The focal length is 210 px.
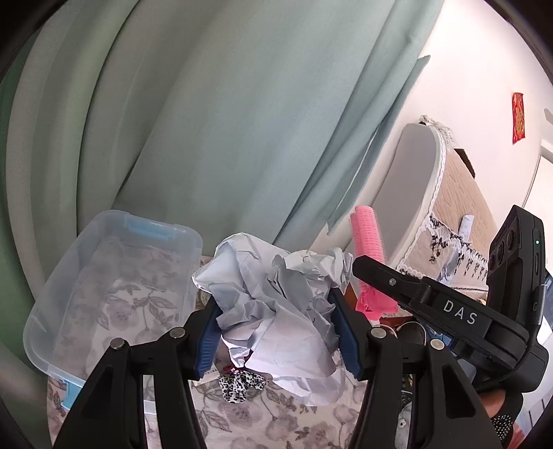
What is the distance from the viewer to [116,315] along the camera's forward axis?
0.305 metres

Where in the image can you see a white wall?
(484, 69)

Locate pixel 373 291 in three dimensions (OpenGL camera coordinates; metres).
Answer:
(0.073, -0.040, -0.143)

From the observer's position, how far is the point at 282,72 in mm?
287

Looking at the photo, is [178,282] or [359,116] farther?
[178,282]

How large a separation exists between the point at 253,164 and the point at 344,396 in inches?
20.39

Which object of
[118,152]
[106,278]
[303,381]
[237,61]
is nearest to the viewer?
[303,381]

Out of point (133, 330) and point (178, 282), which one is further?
point (178, 282)

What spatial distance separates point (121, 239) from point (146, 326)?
0.171 m

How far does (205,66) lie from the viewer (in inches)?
9.43

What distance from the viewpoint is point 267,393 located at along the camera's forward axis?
0.309 meters

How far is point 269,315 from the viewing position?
0.287ft

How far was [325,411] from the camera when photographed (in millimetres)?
302

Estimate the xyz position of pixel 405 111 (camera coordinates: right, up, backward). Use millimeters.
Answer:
(344, 332, -408)

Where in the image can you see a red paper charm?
(518,118)

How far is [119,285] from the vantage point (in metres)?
0.358

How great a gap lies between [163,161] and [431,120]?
61.2 centimetres

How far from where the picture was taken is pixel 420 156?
383 millimetres

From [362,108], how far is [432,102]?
279mm
